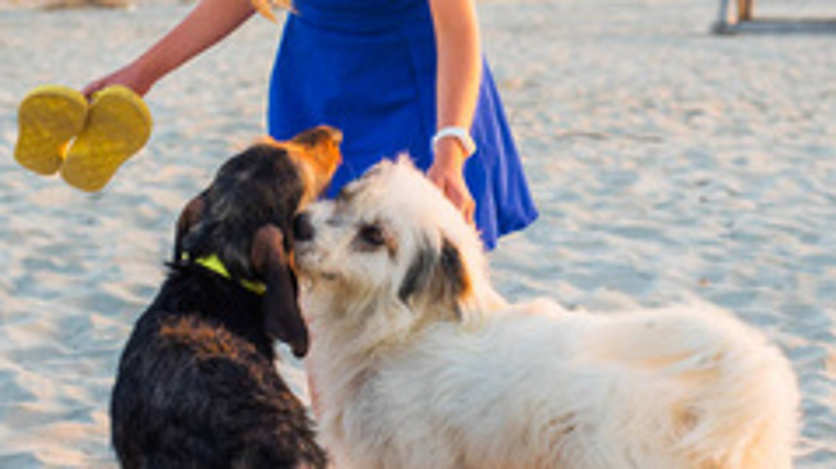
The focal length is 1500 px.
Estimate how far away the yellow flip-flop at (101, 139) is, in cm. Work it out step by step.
Edge pixels: (128, 88), (83, 192)
Actual size ~ 28.2 cm
Size in pixels = sqrt((128 - 83)**2 + (192 - 88)**2) = 113 px
Depth = focal length * actual size / size in pixels = 1500 * 28.2 / 113 = 374.3 cm
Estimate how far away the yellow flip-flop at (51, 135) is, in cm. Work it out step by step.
Edge pixels: (51, 84), (51, 176)
Actual size ~ 22.5 cm
Size in pixels = 176 - 84 = 92 px
Depth = focal length * actual size / size in pixels = 1500 * 22.5 / 92 = 366.8 cm
